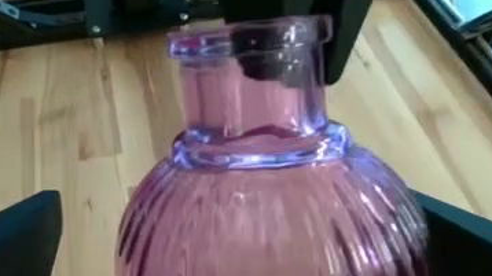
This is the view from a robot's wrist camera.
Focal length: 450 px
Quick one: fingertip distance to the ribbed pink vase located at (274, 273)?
About 3 centimeters.
